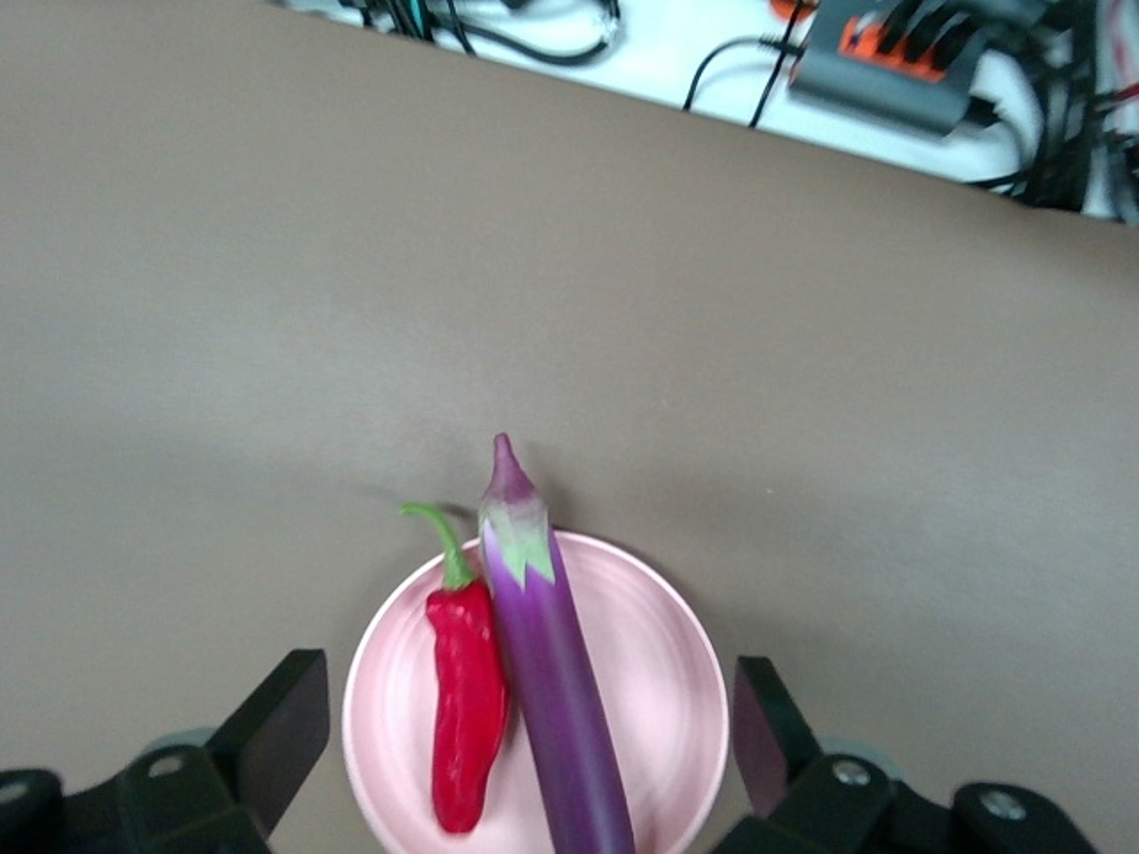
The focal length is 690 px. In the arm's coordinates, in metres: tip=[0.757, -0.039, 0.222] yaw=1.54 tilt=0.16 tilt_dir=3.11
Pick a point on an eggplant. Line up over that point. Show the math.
Eggplant: pixel (552, 675)
Spot straight below the gripper: (554, 590)
Offset right in the image: about -0.001 m
Offset up in the image: about -0.039 m
Image right, in the arm's axes = (cos(yaw), sin(yaw)) = (cos(1.54), sin(1.54)) = (0.031, 1.000)
Image up, in the arm's axes = (-sin(yaw), cos(yaw)) = (-1.000, 0.031)
Move = offset right * image right + offset up * image up = -0.001 * (0.031, 1.000) + (-0.039) * (-1.000, 0.031) = (0.039, -0.002) m
Target = tip + move = (0.757, -0.039) + (0.039, -0.002) = (0.796, -0.041) m
Distance to move = sqrt(0.039^2 + (-0.002)^2) = 0.039 m
Already lined up (within 0.02 m)? 0.039 >= 0.02, so no
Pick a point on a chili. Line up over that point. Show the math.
Chili: pixel (465, 710)
Spot straight below the gripper: (554, 590)
Offset right in the image: about -0.046 m
Offset up in the image: about -0.062 m
Image right, in the arm's axes = (cos(yaw), sin(yaw)) = (cos(1.54), sin(1.54)) = (0.031, 1.000)
Image up, in the arm's axes = (-sin(yaw), cos(yaw)) = (-1.000, 0.031)
Move = offset right * image right + offset up * image up = -0.046 * (0.031, 1.000) + (-0.062) * (-1.000, 0.031) = (0.061, -0.048) m
Target = tip + move = (0.757, -0.039) + (0.061, -0.048) = (0.818, -0.087) m
Distance to move = sqrt(0.061^2 + (-0.048)^2) = 0.078 m
Already lined up (within 0.02 m)? 0.078 >= 0.02, so no
